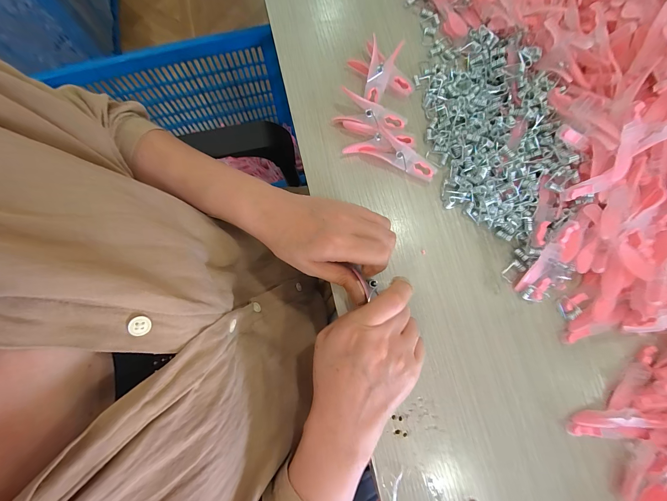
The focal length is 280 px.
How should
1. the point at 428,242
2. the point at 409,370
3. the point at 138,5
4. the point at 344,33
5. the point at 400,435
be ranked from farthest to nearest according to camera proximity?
the point at 138,5, the point at 344,33, the point at 428,242, the point at 400,435, the point at 409,370

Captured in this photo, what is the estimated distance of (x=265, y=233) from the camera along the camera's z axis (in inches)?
9.92

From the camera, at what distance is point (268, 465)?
229 mm

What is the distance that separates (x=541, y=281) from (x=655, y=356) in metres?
0.125

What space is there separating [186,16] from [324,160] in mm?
1217

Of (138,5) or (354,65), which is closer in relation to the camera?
(354,65)

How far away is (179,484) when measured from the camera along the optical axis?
16.0cm

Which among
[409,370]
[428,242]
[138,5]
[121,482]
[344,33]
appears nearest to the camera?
[121,482]

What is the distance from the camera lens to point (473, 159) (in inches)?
11.40

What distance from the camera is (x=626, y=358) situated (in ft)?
0.881

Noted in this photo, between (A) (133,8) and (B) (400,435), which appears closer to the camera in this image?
(B) (400,435)

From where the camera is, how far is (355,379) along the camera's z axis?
0.207m

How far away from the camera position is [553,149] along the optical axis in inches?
10.86

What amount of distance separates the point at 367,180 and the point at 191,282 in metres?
0.195

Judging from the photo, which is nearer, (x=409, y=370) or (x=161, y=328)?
(x=161, y=328)

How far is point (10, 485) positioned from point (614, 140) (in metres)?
0.464

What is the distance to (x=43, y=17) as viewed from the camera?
33.89 inches

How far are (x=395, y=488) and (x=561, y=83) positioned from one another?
1.359 feet

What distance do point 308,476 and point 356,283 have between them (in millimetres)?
149

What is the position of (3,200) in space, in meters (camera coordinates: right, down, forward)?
(-0.165, -0.025, 0.140)

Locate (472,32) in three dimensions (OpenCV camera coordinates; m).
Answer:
(0.161, -0.253, 0.324)

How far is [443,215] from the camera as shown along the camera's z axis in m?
0.295

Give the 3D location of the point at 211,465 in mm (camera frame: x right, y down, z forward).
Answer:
(-76, 134, 175)
